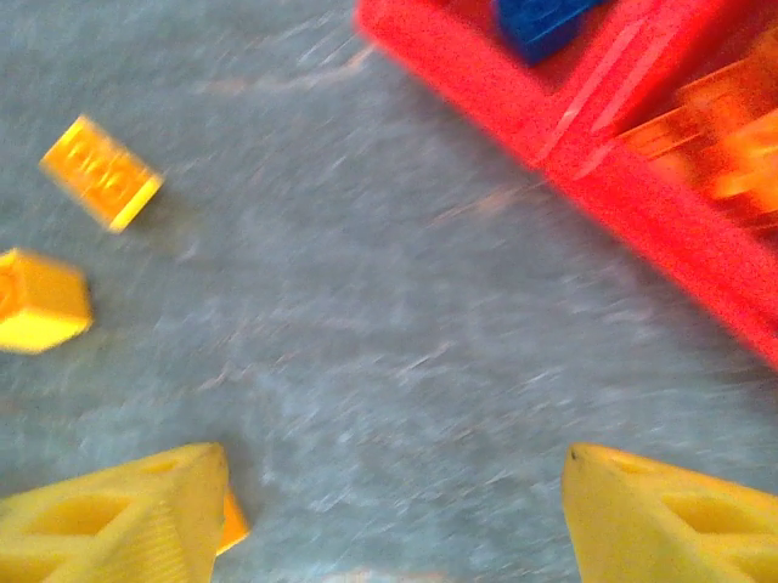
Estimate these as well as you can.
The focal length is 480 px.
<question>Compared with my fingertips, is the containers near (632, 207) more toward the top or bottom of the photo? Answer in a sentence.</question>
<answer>The containers near (632, 207) is closer to the top edge than the fingertips.</answer>
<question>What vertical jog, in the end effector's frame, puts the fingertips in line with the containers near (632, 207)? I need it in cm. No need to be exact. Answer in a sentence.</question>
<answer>It's 2 centimetres up in the gripper's frame.</answer>
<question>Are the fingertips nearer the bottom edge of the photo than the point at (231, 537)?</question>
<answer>No.</answer>
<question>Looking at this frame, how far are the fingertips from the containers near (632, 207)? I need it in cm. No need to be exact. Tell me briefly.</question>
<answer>Looks like 14 centimetres.</answer>
